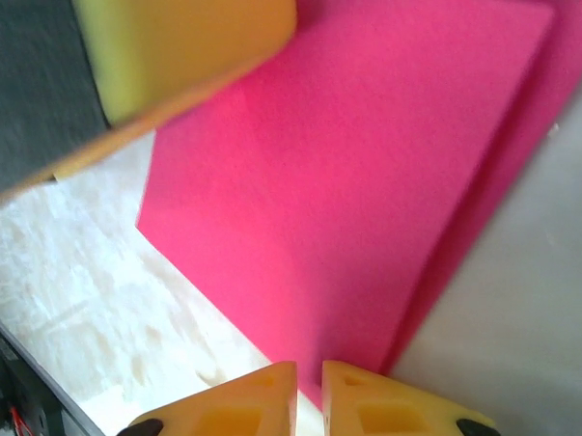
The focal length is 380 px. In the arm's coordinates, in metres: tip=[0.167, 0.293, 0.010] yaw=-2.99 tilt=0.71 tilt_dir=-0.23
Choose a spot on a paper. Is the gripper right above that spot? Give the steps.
Paper: at (357, 173)
Where the gripper would land: (314, 376)
Error right in the image ≈ 0.012 m
Error up in the image ≈ 0.051 m
Image right, in the arm's axes = (cos(yaw), sin(yaw)) = (cos(-2.99), sin(-2.99)) = (-0.989, -0.151)
Image up, in the arm's axes = (-sin(yaw), cos(yaw)) = (0.151, -0.989)
Move = error right · image right + error up · image up = 0.012 · (-0.989, -0.151) + 0.051 · (0.151, -0.989) = (-0.004, -0.052) m
New position = tip + move = (0.167, 0.293) + (-0.004, -0.052) = (0.163, 0.241) m
Length of the move = √((-0.004)² + (-0.052)²) = 0.052 m
Lined up (within 0.02 m)? 0.052 ≥ 0.02, so no
